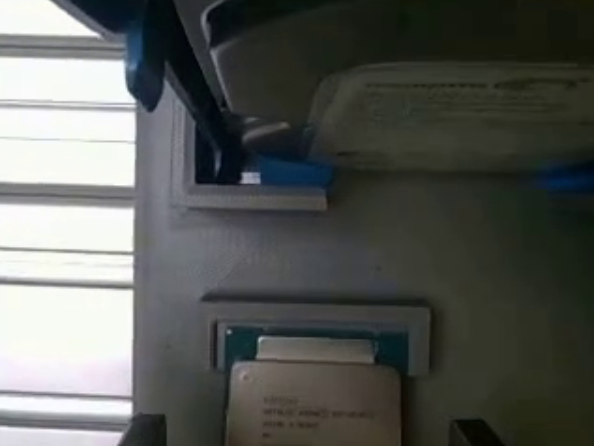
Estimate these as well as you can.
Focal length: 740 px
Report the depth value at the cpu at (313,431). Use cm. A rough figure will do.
18 cm
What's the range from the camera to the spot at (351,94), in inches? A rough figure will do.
3 in
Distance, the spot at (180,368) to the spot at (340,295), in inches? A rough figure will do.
2 in
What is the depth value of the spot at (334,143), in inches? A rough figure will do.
5 in
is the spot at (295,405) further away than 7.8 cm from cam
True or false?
true
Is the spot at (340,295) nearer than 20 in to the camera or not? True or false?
true
